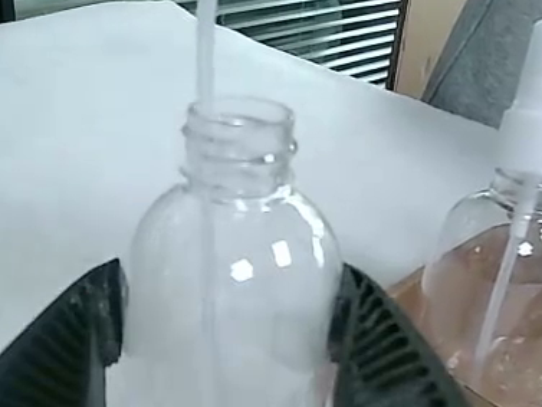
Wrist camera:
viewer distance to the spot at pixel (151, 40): 0.63 m
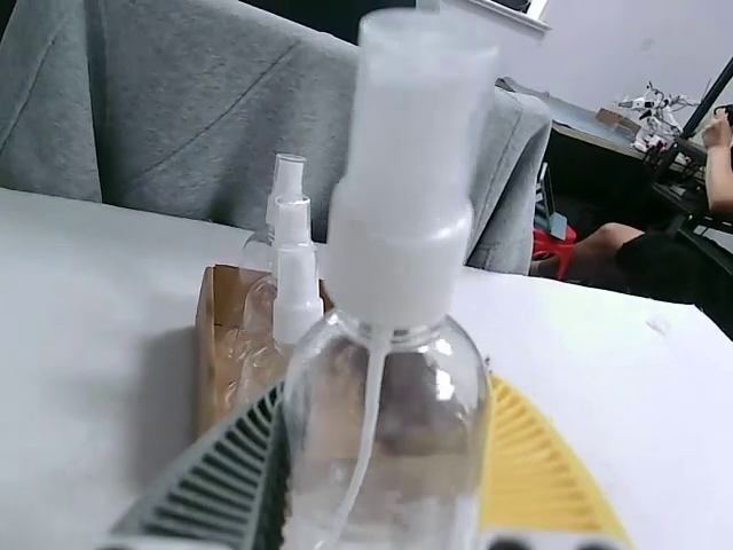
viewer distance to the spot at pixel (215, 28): 0.43 m
